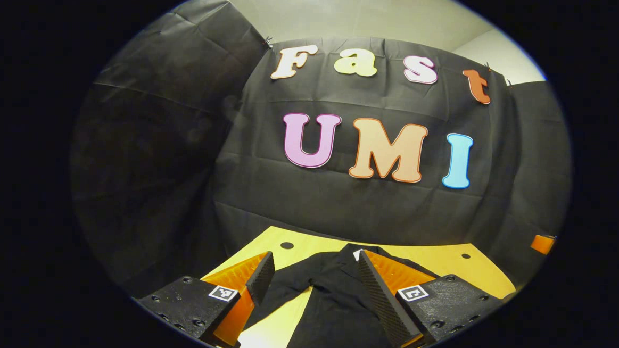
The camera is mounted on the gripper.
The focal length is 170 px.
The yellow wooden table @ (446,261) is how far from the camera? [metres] The depth is 0.406 meters.
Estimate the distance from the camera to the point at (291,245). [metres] It's about 0.590 meters away.
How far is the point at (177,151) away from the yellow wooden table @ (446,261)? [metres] Just about 1.235 meters.
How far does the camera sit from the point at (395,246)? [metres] The depth is 0.583 meters.
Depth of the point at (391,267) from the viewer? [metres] Around 0.097 meters.
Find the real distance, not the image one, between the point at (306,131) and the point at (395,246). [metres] I get 0.721 meters.
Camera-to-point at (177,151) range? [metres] That's 0.562 meters.
